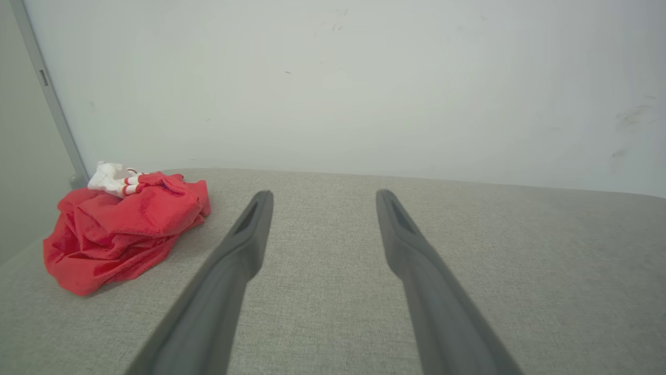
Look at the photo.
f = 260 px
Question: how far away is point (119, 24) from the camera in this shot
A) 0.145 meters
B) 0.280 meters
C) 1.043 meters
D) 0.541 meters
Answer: D)

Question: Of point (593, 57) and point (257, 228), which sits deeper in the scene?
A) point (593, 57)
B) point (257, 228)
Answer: A)

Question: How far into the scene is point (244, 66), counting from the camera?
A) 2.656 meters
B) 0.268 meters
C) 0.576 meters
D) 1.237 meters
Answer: C)

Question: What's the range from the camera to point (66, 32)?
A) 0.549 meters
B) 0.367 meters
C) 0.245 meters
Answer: A)

